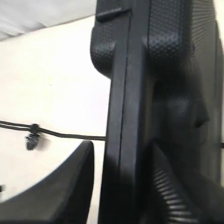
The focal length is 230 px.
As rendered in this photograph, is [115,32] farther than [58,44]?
No

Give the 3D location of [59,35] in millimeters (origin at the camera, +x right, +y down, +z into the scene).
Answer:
(-119, -175, 524)

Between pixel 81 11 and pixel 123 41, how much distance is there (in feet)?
1.37

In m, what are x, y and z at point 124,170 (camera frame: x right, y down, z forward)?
(0.005, 0.024, 0.095)

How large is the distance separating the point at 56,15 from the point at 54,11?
1.2cm

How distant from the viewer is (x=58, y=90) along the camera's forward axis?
484 mm

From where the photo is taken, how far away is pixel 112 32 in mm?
108

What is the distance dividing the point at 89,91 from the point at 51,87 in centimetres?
11.3

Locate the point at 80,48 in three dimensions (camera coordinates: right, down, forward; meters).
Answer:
(-0.065, -0.132, 0.474)

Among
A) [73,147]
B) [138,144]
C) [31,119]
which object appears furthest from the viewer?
[31,119]

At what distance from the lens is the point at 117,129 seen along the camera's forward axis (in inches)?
3.90

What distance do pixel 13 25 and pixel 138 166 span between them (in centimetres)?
62.5

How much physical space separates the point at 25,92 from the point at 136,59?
1.654 ft

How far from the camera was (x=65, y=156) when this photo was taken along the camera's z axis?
17.13 inches

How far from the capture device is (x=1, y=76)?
64.3 cm

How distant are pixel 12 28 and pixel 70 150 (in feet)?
1.30

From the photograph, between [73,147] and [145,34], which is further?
[73,147]

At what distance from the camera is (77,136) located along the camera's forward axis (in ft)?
1.40

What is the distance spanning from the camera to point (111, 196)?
96mm

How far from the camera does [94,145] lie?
1.300 ft

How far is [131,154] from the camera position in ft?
0.31

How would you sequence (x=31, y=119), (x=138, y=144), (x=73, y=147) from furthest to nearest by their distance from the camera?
(x=31, y=119) → (x=73, y=147) → (x=138, y=144)

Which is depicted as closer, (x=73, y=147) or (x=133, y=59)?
(x=133, y=59)
